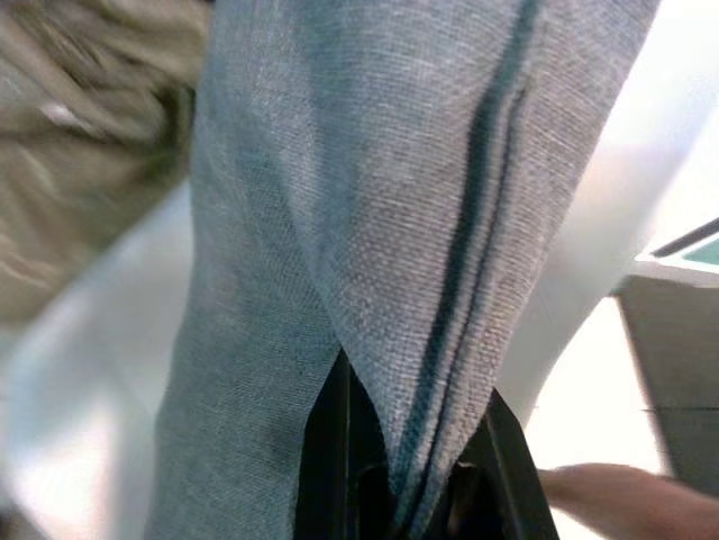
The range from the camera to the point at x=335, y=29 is 7.8 centimeters.
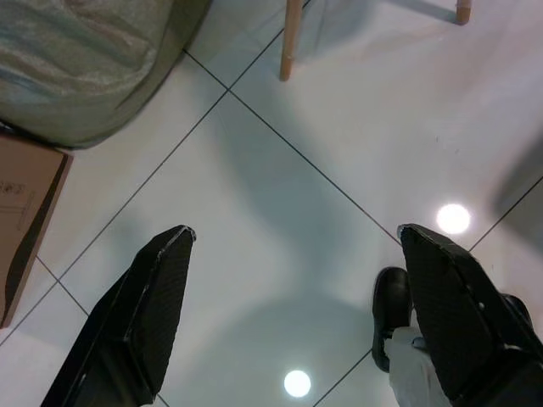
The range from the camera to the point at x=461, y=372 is 7.7 centimeters.
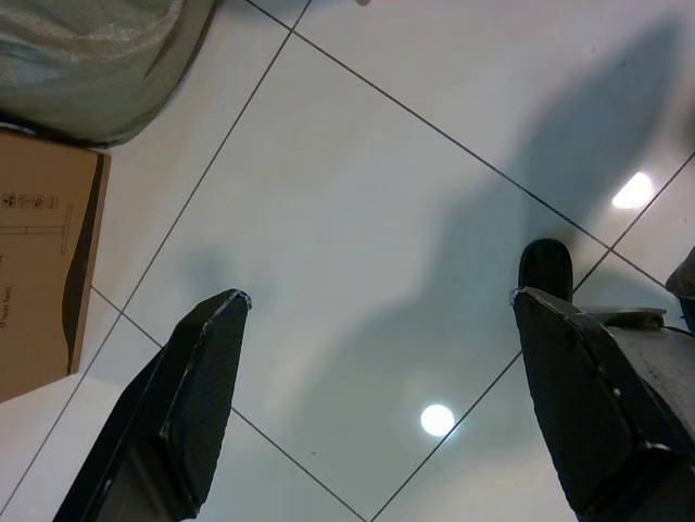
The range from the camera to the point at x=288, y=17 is 71.1 centimeters.
